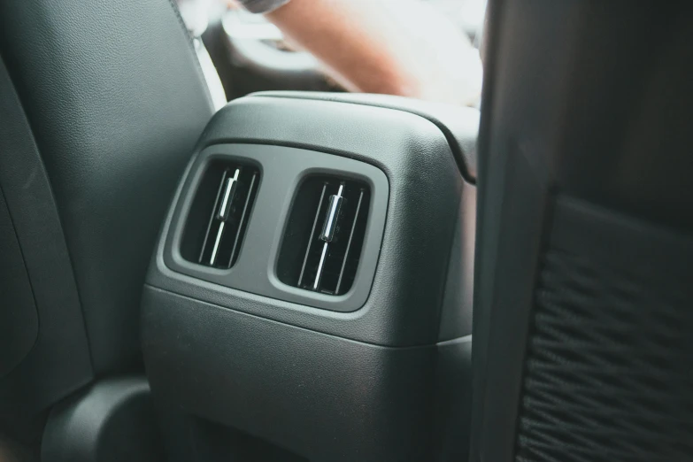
Question: The vent bezel at (275,219) is how far from the camera?
a) 71.3 cm
b) 243.0 cm
c) 38.6 cm
d) 131.7 cm
Answer: a

Question: The spot at (541,224) vs the black plastic vent housing at (325,234), which is nearer the lens?
a) the black plastic vent housing at (325,234)
b) the spot at (541,224)
Answer: b

Question: depth of the spot at (659,293)
a) 45.5 cm
b) 201.4 cm
c) 95.8 cm
Answer: a

Question: Give me the depth of the spot at (265,184).
a) 72.6 cm
b) 108.5 cm
Answer: a

